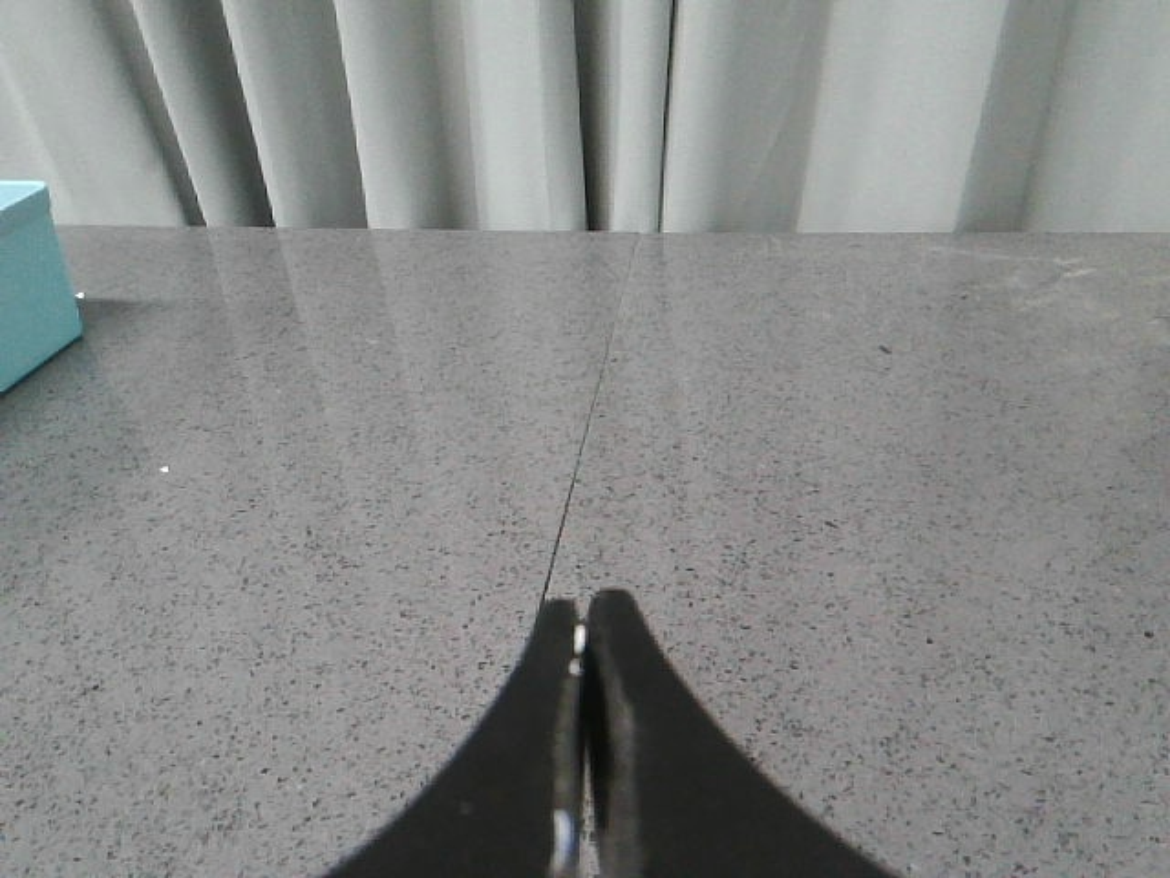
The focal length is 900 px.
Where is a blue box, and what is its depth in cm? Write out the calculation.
Position in the image: (39, 310)
Endpoints: (41, 183), (41, 363)
Apparent size = 363 - 183 = 180 px
True size ~ 11.0 cm
Distance = focal length * true size / apparent size = 900 * 11.0 / 180 = 55.0 cm
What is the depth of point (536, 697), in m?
0.087
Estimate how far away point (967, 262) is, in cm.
64.2
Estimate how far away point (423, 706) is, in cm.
33.5
